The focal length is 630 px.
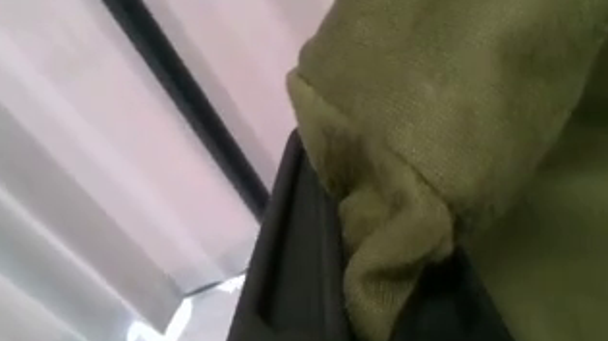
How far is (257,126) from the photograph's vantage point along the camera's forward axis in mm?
1362

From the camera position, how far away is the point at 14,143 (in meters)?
1.270

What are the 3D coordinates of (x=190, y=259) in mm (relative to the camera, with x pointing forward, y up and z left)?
(1583, -224, 287)

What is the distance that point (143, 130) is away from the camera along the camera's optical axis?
1.298 metres

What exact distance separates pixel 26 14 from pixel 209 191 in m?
0.551

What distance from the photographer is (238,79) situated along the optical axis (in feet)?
4.217

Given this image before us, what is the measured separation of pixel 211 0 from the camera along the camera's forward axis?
116.7 centimetres

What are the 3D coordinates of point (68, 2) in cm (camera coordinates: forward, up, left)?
(108.2, 29.6, 41.5)

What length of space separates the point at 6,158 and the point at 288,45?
622 millimetres

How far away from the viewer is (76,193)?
4.592ft

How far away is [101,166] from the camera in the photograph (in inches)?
53.54

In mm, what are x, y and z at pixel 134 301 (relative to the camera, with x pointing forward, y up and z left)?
(1547, -325, 420)

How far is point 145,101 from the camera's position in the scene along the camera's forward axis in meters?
1.247

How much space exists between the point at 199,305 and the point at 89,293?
285 mm

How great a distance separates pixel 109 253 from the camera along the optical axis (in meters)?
1.478
